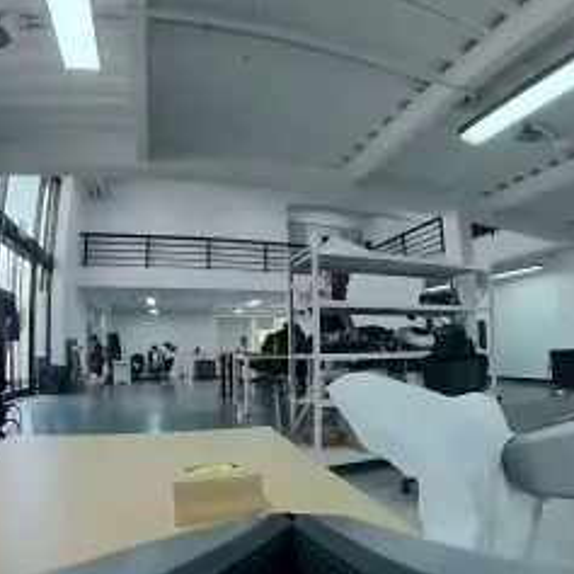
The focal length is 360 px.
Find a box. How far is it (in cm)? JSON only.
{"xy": [221, 492], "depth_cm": 61.5}
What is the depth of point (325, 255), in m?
2.771
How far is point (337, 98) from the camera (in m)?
2.267
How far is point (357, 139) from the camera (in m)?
2.818
